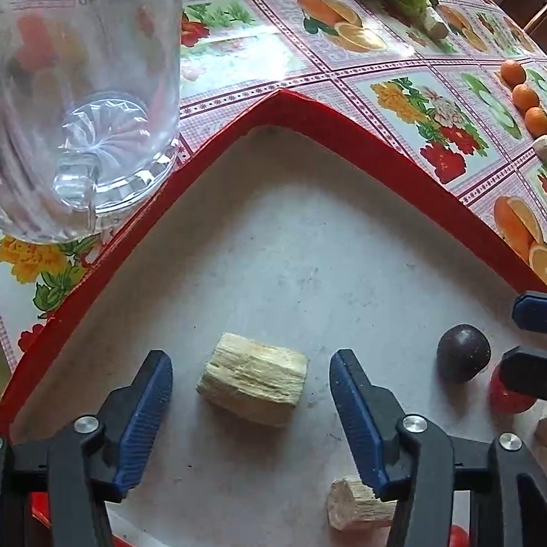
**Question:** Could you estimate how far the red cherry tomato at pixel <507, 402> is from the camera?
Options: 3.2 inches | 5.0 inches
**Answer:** 5.0 inches

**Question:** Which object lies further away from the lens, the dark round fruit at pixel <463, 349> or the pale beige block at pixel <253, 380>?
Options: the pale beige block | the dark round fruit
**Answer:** the dark round fruit

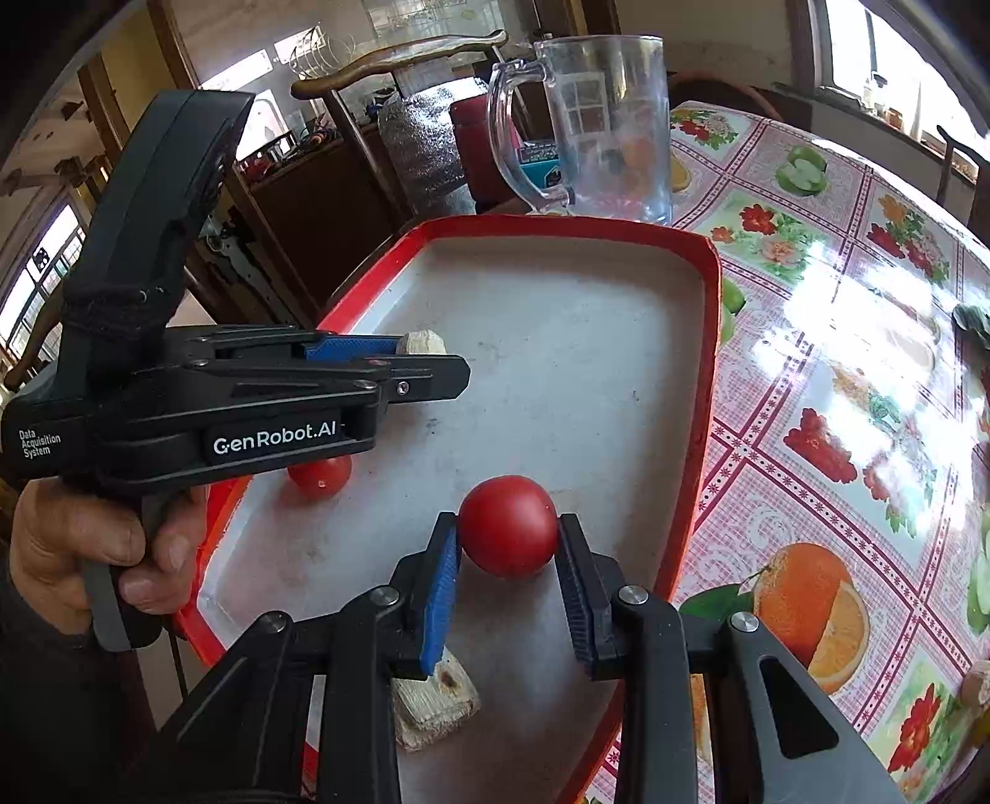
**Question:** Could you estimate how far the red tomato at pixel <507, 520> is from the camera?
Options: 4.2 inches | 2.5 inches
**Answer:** 4.2 inches

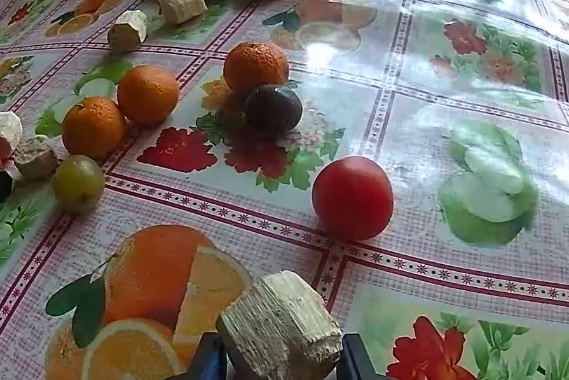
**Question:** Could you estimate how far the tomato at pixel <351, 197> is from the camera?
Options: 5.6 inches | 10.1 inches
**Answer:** 5.6 inches

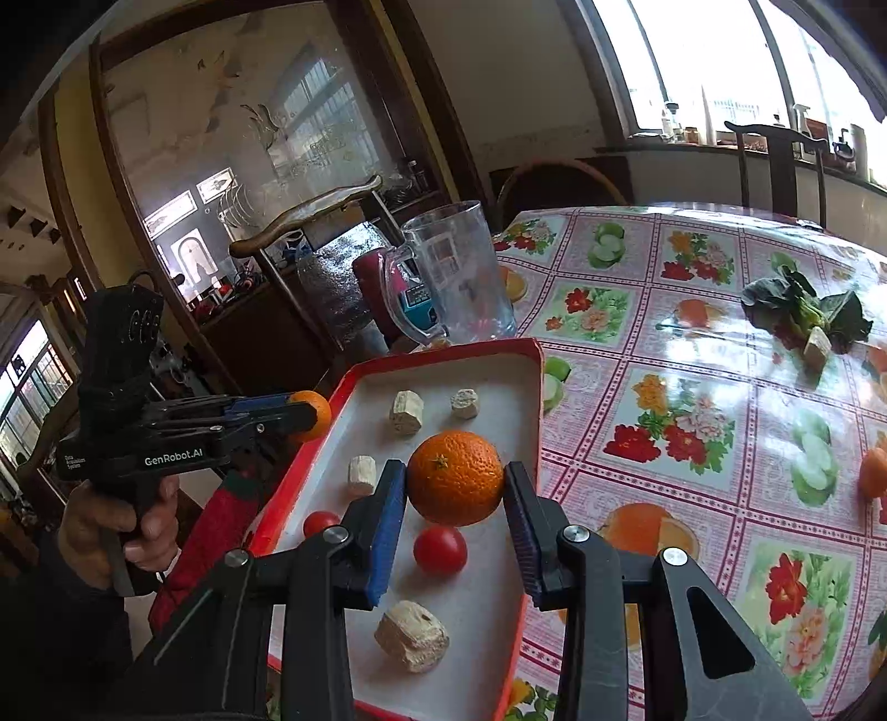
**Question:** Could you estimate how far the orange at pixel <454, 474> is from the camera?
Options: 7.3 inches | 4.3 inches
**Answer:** 4.3 inches

